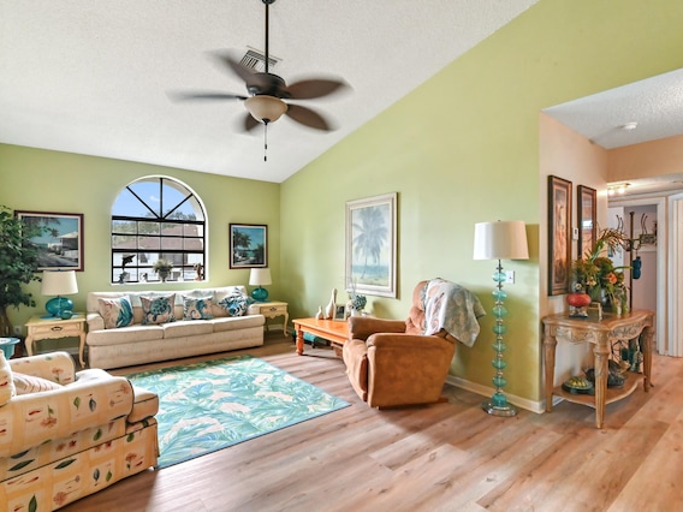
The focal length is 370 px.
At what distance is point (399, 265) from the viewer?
4387mm

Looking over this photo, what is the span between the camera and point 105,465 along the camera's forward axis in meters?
2.11

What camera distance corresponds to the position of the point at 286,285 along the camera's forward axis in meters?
6.53

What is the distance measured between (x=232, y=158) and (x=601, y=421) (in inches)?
205

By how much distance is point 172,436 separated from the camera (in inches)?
107

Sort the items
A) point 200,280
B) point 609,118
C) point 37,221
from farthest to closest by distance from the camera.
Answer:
point 200,280, point 37,221, point 609,118

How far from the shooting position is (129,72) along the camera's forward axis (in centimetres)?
333

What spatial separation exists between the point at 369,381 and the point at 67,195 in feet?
15.1

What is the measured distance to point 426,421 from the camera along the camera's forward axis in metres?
2.94

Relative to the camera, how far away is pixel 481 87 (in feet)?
11.5

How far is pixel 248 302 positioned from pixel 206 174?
2153 mm

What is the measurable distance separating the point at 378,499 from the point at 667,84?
11.3 feet

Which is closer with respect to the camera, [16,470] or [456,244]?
[16,470]

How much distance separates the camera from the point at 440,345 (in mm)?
3191

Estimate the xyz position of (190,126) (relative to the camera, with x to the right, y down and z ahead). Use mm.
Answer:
(-1810, -1554, 4438)

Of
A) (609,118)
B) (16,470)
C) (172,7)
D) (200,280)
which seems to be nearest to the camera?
(16,470)

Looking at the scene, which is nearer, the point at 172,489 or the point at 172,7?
the point at 172,489

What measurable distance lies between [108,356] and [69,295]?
1.15 meters

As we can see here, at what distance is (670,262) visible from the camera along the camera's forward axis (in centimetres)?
455

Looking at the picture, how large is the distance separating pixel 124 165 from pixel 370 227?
360 centimetres

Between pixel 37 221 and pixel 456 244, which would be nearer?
pixel 456 244

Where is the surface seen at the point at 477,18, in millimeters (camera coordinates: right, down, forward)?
(1179, -2048, 3142)

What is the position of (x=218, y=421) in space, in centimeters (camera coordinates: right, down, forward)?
(-99, 132, 296)
